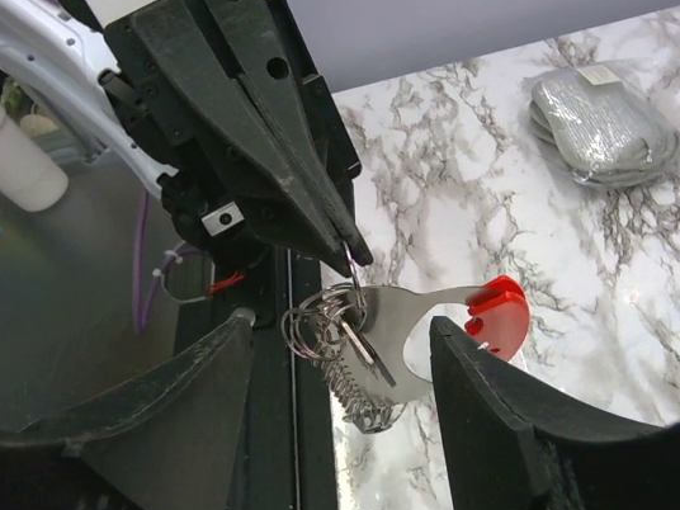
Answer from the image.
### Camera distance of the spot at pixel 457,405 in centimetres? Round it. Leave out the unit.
11

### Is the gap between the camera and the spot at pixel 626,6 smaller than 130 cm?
yes

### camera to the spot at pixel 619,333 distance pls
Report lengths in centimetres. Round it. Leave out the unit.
42

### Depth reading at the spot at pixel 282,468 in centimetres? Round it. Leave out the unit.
43

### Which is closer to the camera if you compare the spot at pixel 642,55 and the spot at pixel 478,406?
spot at pixel 478,406

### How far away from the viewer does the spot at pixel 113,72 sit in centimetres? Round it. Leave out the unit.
34

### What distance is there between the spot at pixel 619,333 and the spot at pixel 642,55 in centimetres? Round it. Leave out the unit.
38

